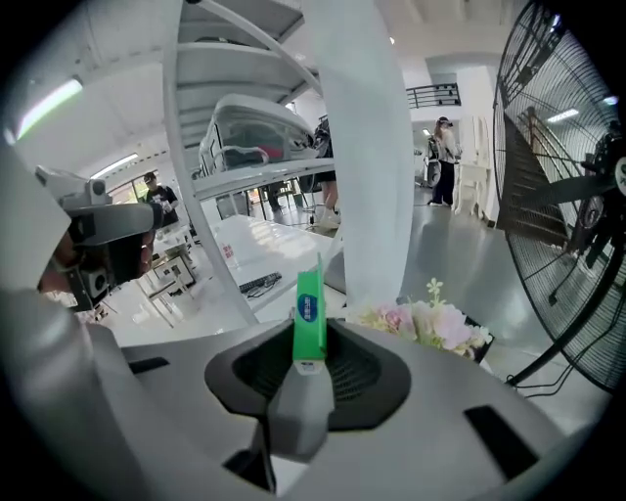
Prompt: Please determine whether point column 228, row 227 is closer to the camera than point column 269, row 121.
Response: No.

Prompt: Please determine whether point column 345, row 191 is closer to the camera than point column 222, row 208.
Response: Yes.

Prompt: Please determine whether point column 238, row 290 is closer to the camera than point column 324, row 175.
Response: Yes.

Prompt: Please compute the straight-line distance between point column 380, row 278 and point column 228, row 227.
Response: The direct distance between point column 380, row 278 and point column 228, row 227 works out to 63.9 inches.

